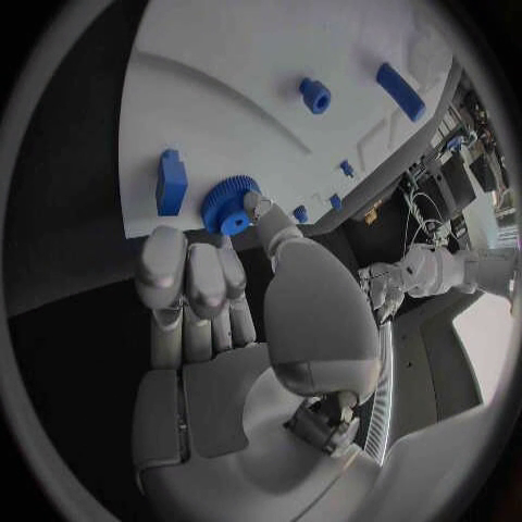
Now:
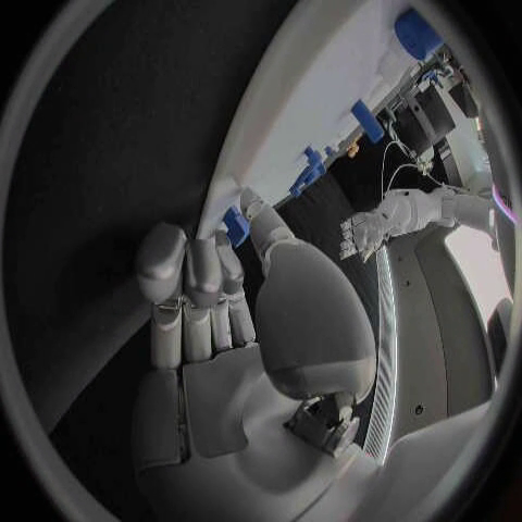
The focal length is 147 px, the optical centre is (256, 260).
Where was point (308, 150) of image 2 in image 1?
[307, 83]
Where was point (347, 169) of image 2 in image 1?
[362, 233]
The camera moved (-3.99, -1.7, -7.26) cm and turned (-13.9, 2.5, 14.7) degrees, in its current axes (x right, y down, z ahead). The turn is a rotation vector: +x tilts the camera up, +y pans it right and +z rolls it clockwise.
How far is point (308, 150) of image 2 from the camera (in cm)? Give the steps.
In image 1: (307, 83)
Lens distortion: too large to triangulate
Estimated depth ≈ 10.7 cm
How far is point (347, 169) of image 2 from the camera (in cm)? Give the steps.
In image 1: (362, 233)
Lens distortion: too large to triangulate
Estimated depth ≈ 212.0 cm
